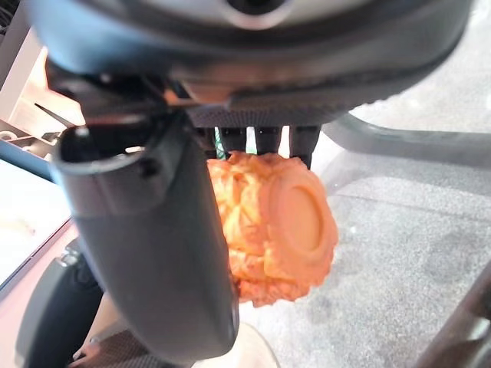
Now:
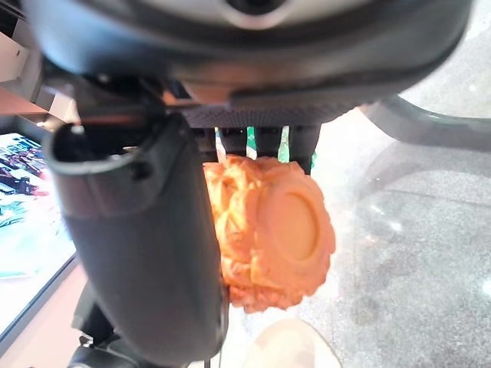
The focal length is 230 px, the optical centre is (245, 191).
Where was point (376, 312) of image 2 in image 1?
[329, 310]
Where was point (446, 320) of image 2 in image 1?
[389, 314]
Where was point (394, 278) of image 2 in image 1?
[344, 277]
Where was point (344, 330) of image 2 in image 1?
[301, 330]
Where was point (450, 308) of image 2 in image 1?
[392, 302]
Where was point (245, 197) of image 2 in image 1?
moved
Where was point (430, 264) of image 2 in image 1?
[373, 262]
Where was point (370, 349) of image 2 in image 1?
[325, 347]
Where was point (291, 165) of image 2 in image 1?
moved
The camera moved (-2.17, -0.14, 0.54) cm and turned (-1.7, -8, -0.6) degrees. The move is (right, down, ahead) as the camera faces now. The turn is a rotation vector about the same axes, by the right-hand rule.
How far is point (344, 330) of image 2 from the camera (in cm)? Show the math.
Same point in image 1: (301, 330)
Lens distortion: small
Corrected for the turn = (301, 330) rotated by (1.7, 8, 0.6) degrees = (334, 328)
Parallax in x = 334 − 344 = -10 px
Pixels from centre = 334 − 245 = 89 px
Depth = (focal length × move right − pixels from centre × move ahead) / parallax = (230 × (-2.17) − 89 × 0.54) / (-10) = (-499.1 − 48.06) / (-10) = -547.16 / (-10) = 54.7 cm
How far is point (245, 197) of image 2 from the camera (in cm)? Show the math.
Same point in image 1: it moved, so can't triangulate
Depth by eye ≈ 9.6 cm
